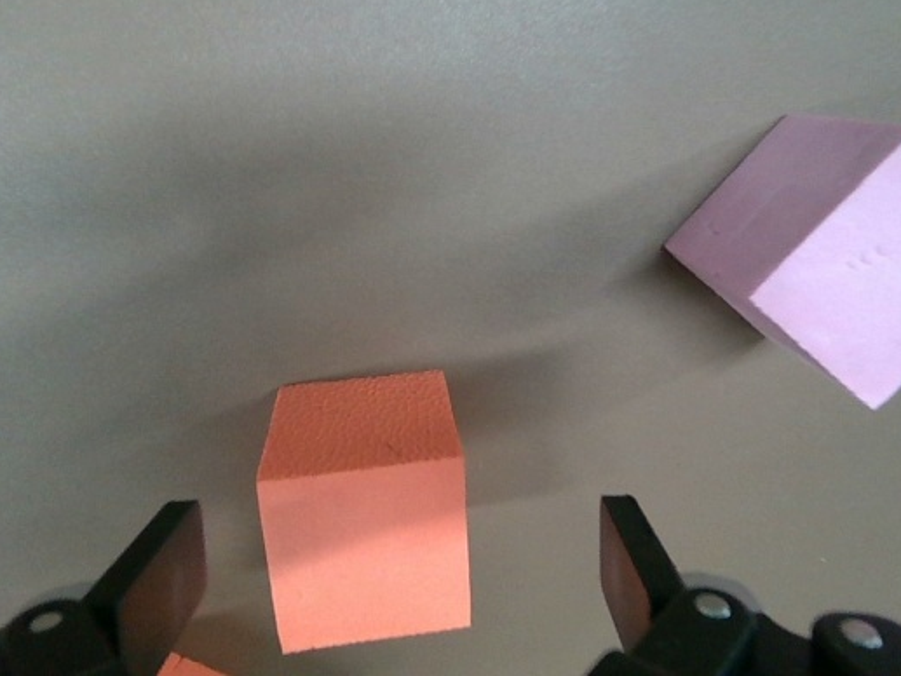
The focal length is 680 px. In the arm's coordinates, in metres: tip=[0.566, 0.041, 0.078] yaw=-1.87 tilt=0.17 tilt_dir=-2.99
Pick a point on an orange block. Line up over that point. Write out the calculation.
Orange block: at (365, 511)
Going straight down, the gripper lands at: (398, 363)
Error right in the image ≈ -0.012 m
Error up in the image ≈ -0.023 m
Image right, in the arm's axes = (cos(yaw), sin(yaw)) = (cos(-1.87), sin(-1.87)) = (-0.295, -0.956)
Image up, in the arm's axes = (-sin(yaw), cos(yaw)) = (0.956, -0.295)
Move = error right × image right + error up × image up = -0.012 × (-0.295, -0.956) + (-0.023) × (0.956, -0.295) = (-0.018, 0.018) m
Target = tip + move = (0.566, 0.041) + (-0.018, 0.018) = (0.548, 0.059) m
Length of the move = √((-0.018)² + 0.018²) = 0.025 m
Lined up to begin with (within 0.02 m)? 0.025 ≥ 0.02, so no
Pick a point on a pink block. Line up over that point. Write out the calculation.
Pink block: at (844, 253)
Going straight down, the gripper lands at: (398, 363)
Error right in the image ≈ 0.123 m
Error up in the image ≈ 0.054 m
Image right, in the arm's axes = (cos(yaw), sin(yaw)) = (cos(-1.87), sin(-1.87)) = (-0.295, -0.956)
Image up, in the arm's axes = (-sin(yaw), cos(yaw)) = (0.956, -0.295)
Move = error right × image right + error up × image up = 0.123 × (-0.295, -0.956) + 0.054 × (0.956, -0.295) = (0.015, -0.134) m
Target = tip + move = (0.566, 0.041) + (0.015, -0.134) = (0.581, -0.093) m
Length of the move = √(0.015² + (-0.134)²) = 0.135 m
Lined up to begin with (within 0.02 m)? 0.135 ≥ 0.02, so no
